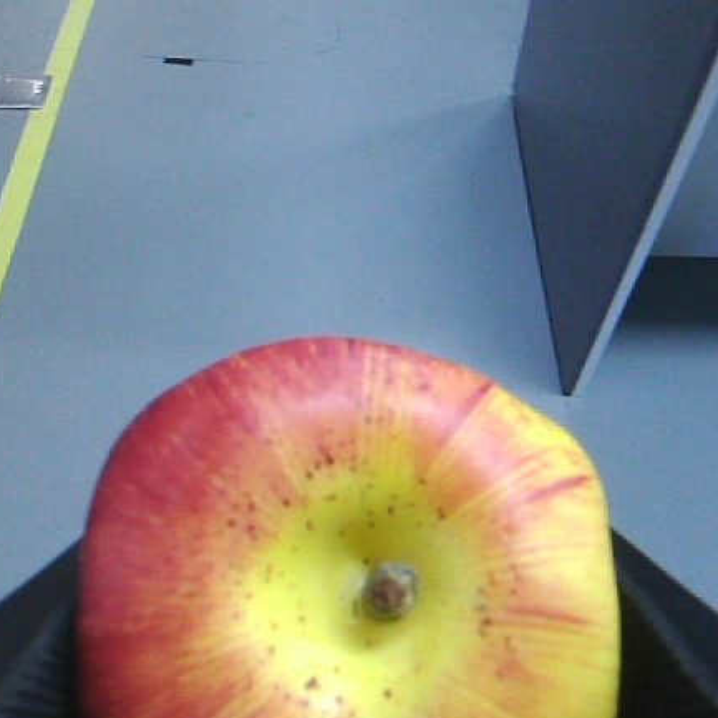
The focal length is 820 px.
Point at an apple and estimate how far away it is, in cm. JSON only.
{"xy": [349, 576], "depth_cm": 9.6}
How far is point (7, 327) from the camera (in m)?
1.35
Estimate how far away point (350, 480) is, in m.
0.10
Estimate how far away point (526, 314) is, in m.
1.39
